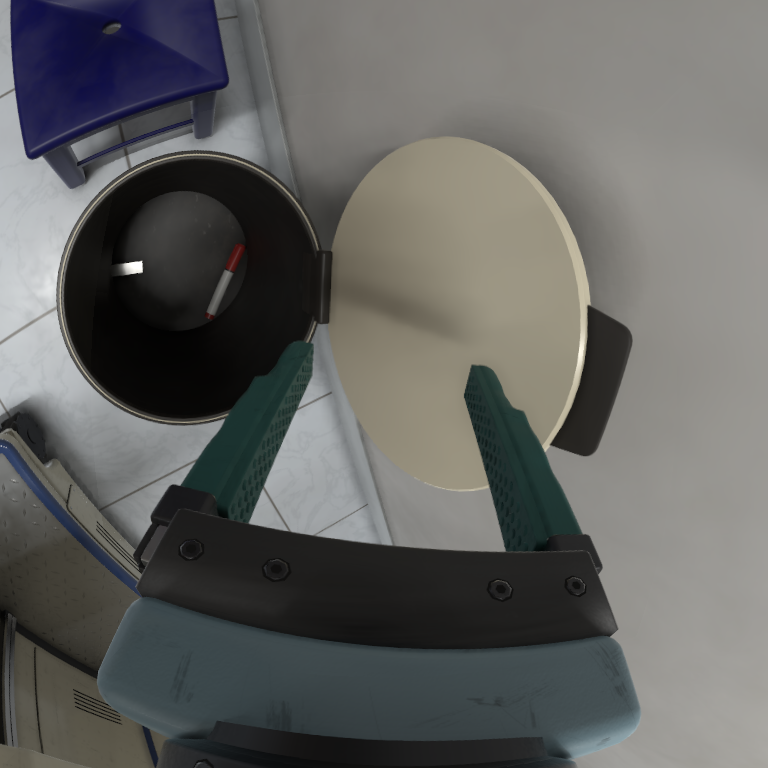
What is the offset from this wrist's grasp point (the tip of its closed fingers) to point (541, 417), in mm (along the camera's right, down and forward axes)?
(80, 24, 16)

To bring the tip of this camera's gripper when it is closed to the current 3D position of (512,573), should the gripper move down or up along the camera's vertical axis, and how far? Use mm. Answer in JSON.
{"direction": "down", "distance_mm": 40}

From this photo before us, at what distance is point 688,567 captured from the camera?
0.198m

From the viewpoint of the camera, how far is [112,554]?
1.698 feet

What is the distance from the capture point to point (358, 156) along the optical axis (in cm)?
34.8

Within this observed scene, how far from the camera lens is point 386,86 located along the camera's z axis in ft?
0.848

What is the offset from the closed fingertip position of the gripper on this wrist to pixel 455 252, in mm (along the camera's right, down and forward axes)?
(39, -72, 42)

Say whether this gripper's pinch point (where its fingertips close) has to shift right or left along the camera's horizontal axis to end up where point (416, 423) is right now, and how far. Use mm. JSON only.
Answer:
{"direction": "right", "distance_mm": 21}

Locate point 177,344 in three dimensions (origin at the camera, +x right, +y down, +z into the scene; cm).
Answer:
(-31.1, -6.0, 50.2)

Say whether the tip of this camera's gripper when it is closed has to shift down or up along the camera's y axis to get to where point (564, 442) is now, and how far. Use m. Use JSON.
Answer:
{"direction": "down", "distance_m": 0.037}

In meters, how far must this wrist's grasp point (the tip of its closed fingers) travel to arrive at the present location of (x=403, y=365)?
0.104

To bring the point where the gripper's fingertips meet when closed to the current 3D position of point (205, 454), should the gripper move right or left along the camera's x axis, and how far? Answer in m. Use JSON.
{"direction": "left", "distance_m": 0.049}

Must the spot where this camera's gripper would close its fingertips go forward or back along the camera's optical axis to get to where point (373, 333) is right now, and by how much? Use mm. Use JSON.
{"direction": "forward", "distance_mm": 126}

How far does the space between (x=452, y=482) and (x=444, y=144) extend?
0.731 ft

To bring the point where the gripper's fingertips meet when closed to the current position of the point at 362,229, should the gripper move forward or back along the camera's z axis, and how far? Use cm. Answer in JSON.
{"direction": "forward", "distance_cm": 11.1}

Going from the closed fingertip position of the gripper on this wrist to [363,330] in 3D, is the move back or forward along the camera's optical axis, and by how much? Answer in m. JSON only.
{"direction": "forward", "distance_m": 0.137}

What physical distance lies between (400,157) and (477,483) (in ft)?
0.748

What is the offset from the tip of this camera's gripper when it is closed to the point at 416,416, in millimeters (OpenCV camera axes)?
(20, 30, 102)

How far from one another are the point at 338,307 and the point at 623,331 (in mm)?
244

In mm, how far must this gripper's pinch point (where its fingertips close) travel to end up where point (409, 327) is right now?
96
